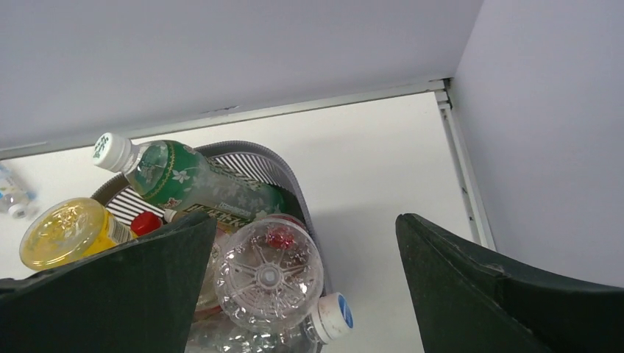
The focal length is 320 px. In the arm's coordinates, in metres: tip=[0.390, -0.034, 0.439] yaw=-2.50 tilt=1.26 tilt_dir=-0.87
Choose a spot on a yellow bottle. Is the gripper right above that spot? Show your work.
Yellow bottle: at (76, 229)
Going straight down, the gripper lands at: (349, 279)
Error right in the picture ≈ -0.207 m
Error up in the picture ≈ 0.015 m
Picture right, in the arm's axes = (cos(yaw), sin(yaw)) = (cos(-2.50), sin(-2.50)) = (-0.801, -0.598)
Picture up, in the arm's axes = (-sin(yaw), cos(yaw)) = (0.598, -0.801)
Move = error right · picture right + error up · picture up = -0.207 · (-0.801, -0.598) + 0.015 · (0.598, -0.801) = (0.175, 0.112) m
Goal = tip + move = (0.390, -0.034) + (0.175, 0.112) = (0.565, 0.078) m
Distance to move = √(0.175² + 0.112²) = 0.208 m
Lined up (within 0.02 m)? 0.208 ≥ 0.02, so no
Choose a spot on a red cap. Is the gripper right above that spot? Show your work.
Red cap: at (146, 223)
Going straight down, the gripper lands at: (349, 279)
Error right in the picture ≈ -0.191 m
Error up in the picture ≈ 0.034 m
Picture right, in the arm's axes = (cos(yaw), sin(yaw)) = (cos(-2.50), sin(-2.50)) = (-0.801, -0.598)
Picture up, in the arm's axes = (-sin(yaw), cos(yaw)) = (0.598, -0.801)
Move = error right · picture right + error up · picture up = -0.191 · (-0.801, -0.598) + 0.034 · (0.598, -0.801) = (0.173, 0.087) m
Goal = tip + move = (0.390, -0.034) + (0.173, 0.087) = (0.563, 0.053) m
Distance to move = √(0.173² + 0.087²) = 0.194 m
Lined up (within 0.02 m)? 0.194 ≥ 0.02, so no
